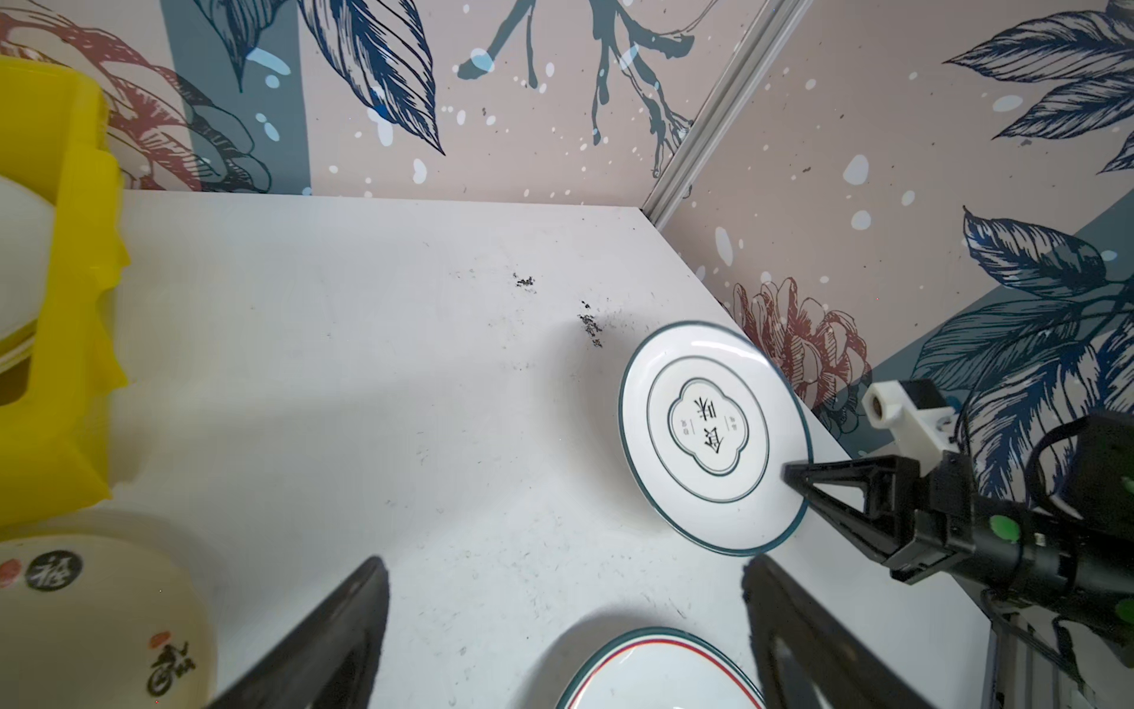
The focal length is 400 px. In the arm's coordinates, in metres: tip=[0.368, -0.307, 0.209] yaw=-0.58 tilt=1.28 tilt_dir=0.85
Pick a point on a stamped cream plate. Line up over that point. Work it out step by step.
Stamped cream plate: at (710, 415)
Going straight down, the gripper lands at: (415, 691)
Gap right in the image ≈ 0.197 m
Gap up in the image ≈ 0.176 m
Image right, in the arm's axes = (cos(yaw), sin(yaw)) = (cos(-0.58), sin(-0.58)) = (0.836, -0.548)
Image up, in the arm's axes = (-sin(yaw), cos(yaw)) = (0.548, 0.836)
Move = gap right · image right + gap up · image up = 0.197 · (0.836, -0.548) + 0.176 · (0.548, 0.836) = (0.261, 0.039) m
Goal = tip + move = (0.368, -0.307) + (0.261, 0.039) = (0.629, -0.268) m
Length of the move = √(0.261² + 0.039²) = 0.264 m
Already lined up (within 0.02 m)? 0.264 ≥ 0.02, so no
